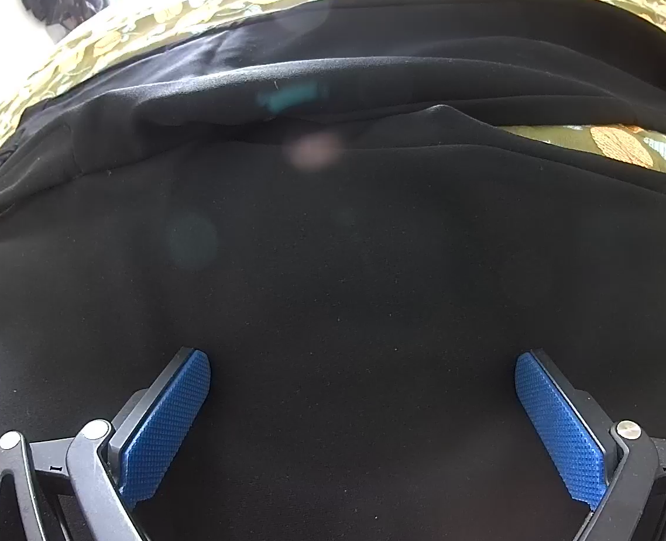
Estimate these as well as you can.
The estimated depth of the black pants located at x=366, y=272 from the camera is 10.7 centimetres.
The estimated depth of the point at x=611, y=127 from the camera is 13.4 centimetres.
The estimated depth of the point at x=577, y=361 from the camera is 8.7 centimetres.
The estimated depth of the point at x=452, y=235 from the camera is 10.7 centimetres.
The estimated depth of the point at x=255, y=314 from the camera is 10.6 centimetres.
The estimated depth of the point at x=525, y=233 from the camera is 10.1 centimetres.
